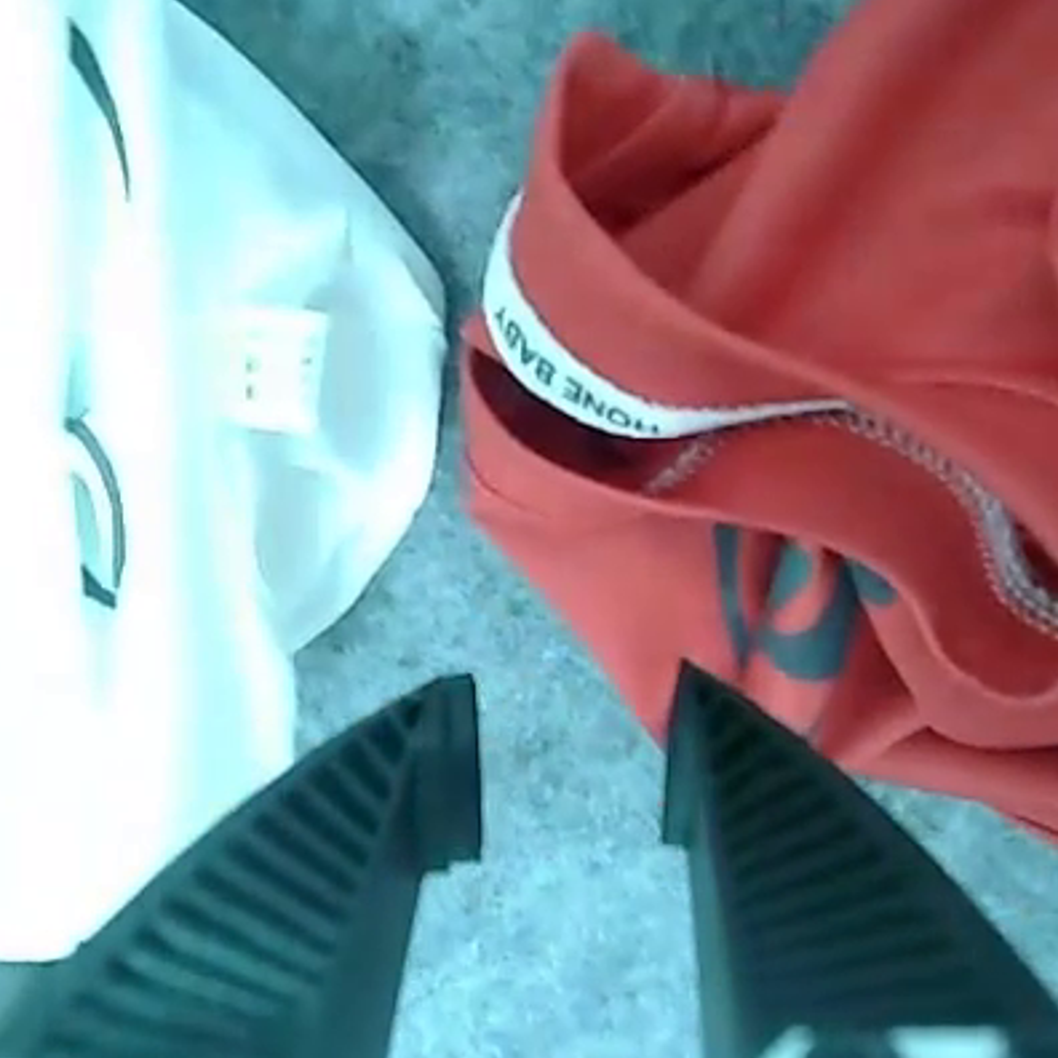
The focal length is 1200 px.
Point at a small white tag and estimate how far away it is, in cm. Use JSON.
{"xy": [268, 343], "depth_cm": 14.0}
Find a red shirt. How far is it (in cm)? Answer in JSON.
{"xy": [802, 436], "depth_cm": 16.5}
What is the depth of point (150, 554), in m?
0.139
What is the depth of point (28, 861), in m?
0.150
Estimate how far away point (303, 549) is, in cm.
16.0
